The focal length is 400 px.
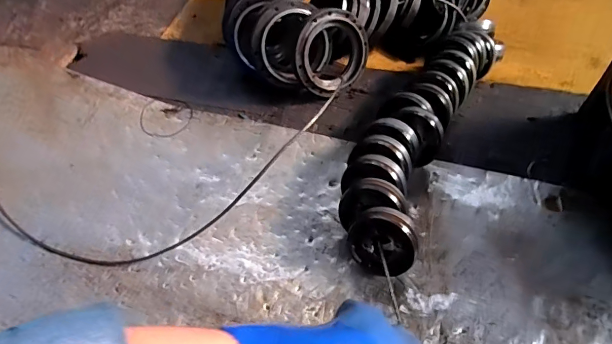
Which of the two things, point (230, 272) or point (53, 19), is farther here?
point (53, 19)

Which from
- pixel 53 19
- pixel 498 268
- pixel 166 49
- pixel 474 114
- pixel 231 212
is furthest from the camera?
pixel 53 19

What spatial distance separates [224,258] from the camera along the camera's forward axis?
29.36 inches

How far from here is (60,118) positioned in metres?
0.916

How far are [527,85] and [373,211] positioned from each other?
605 millimetres

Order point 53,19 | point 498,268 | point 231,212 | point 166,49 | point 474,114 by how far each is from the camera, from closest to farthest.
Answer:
point 498,268, point 231,212, point 474,114, point 166,49, point 53,19

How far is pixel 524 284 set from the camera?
661mm

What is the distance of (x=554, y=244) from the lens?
689 mm

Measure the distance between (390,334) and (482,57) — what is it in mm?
776

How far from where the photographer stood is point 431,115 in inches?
30.85

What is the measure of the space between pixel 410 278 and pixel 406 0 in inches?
27.10

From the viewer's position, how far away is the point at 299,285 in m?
0.700

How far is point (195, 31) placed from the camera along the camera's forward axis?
1197mm

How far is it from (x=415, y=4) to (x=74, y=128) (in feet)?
2.782

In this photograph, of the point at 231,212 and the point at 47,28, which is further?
the point at 47,28

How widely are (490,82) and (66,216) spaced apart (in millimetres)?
988

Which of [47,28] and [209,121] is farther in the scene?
[47,28]

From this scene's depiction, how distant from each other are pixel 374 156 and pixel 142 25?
0.862 m

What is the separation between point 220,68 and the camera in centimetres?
100.5

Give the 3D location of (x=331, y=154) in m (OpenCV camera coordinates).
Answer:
(0.057, -0.037, 0.856)

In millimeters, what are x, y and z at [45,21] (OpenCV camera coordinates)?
(-761, -439, 1250)

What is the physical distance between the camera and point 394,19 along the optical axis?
1.008 m

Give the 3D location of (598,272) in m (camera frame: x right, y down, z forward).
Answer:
(0.519, 0.179, 0.660)
